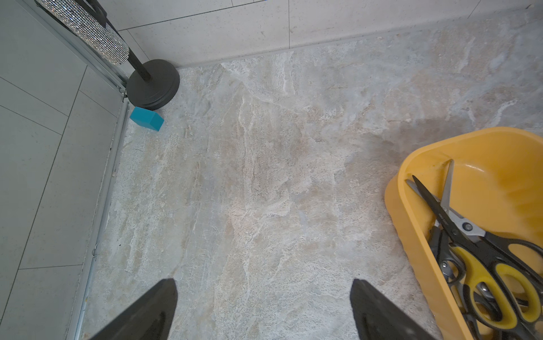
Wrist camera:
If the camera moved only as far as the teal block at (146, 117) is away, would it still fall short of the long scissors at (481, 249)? no
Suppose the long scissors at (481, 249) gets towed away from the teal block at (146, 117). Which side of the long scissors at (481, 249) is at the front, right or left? right
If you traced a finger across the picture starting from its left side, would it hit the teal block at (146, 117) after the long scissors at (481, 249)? no
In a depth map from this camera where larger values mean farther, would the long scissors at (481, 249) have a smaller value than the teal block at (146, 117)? yes
